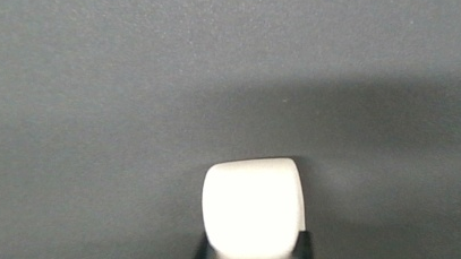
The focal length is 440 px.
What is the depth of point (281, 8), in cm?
16.2
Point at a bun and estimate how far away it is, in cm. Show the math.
Pixel: (250, 224)
Edges: (213, 250), (296, 242)
Size in the image = sqrt((296 - 213)**2 + (250 - 242)**2) = 83 px
Real size ~ 2.6 cm
Depth = focal length * real size / size in the image = 440 * 2.6 / 83 = 13.8 cm
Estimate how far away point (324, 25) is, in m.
0.163
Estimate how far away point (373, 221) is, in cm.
17.5
